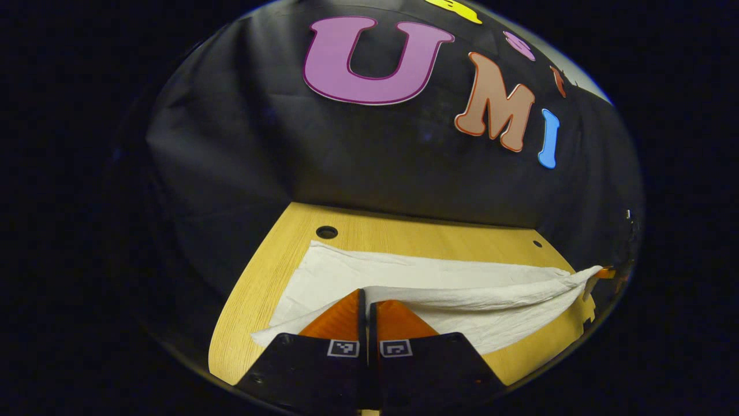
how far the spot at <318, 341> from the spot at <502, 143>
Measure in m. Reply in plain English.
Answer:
Between the spot at <318, 341> and the spot at <502, 143>, the distance is 0.480 metres.
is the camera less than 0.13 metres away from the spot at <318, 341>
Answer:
yes
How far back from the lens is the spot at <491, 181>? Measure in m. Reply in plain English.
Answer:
Seen from the camera, the spot at <491, 181> lies at a depth of 0.384 metres.
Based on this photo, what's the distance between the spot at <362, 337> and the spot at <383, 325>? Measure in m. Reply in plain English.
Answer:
The vector from the spot at <362, 337> to the spot at <383, 325> has a length of 0.016 metres.
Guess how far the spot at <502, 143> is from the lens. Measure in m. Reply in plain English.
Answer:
The range from the camera to the spot at <502, 143> is 0.315 metres.
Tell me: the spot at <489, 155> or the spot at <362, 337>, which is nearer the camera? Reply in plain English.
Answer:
Between the spot at <362, 337> and the spot at <489, 155>, the nearer to the camera turns out to be the spot at <362, 337>.
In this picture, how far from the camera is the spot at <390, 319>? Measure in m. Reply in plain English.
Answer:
The spot at <390, 319> lies at roughly 0.092 metres from the camera.
